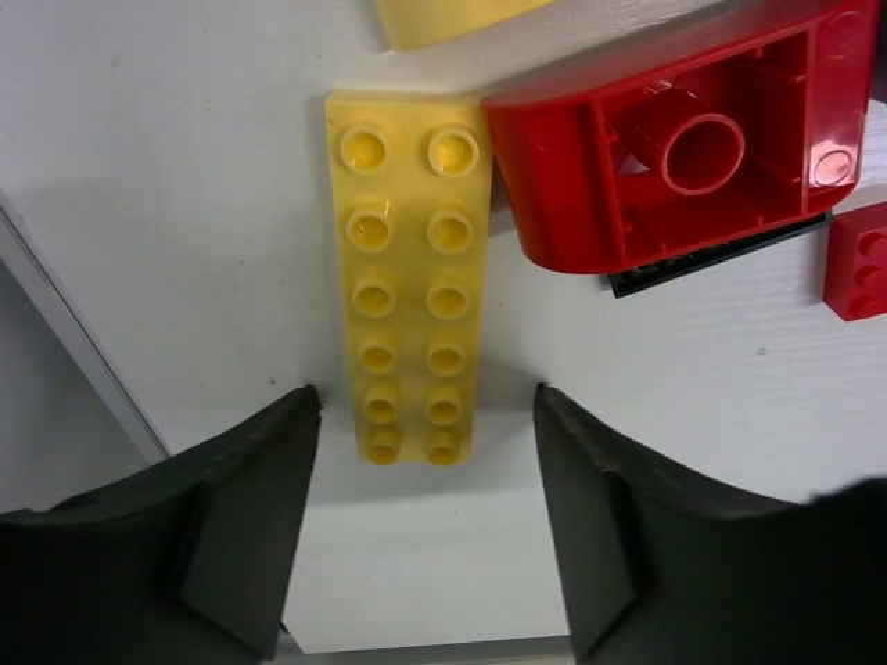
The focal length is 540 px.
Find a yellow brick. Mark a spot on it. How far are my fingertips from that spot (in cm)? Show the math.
Where the fingertips would meet: at (424, 400), depth: about 14.9 cm
Yellow brick: at (410, 158), depth: about 10.4 cm
Forward = object depth - fingertip depth = 10.4 - 14.9 = -4.5 cm
Right of the fingertips: about -0.1 cm
Down from the fingertips: about -5.2 cm
Distance = sqrt(forward^2 + right^2 + down^2) = sqrt((-4.5)^2 + (-0.1)^2 + (-5.2)^2) = 6.9 cm
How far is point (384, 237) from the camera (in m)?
0.112
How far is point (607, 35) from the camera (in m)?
0.098
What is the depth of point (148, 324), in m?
0.137
